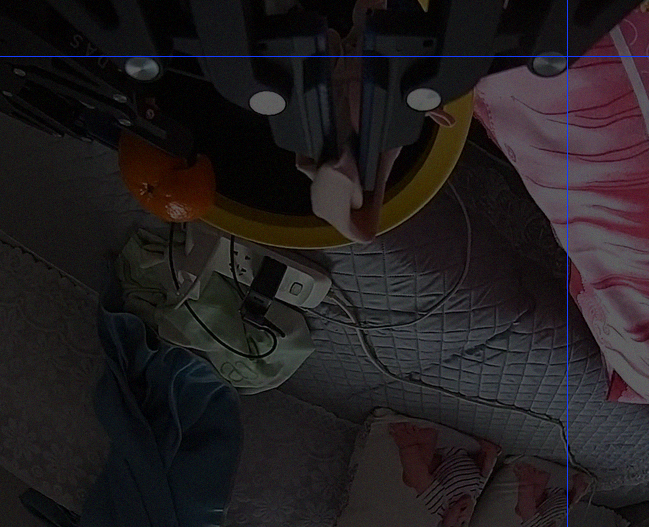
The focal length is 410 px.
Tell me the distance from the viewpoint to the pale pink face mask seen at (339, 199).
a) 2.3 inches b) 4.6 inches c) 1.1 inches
b)
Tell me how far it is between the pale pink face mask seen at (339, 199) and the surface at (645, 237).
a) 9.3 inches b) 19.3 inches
a)
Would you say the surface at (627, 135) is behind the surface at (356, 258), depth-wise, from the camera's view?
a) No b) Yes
a)
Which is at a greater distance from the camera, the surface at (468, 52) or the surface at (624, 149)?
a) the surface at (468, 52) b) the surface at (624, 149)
b)
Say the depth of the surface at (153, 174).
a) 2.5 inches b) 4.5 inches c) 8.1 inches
c)
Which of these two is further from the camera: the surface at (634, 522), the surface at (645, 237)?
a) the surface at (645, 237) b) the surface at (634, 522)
b)
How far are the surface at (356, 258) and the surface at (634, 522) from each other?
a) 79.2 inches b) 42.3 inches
a)
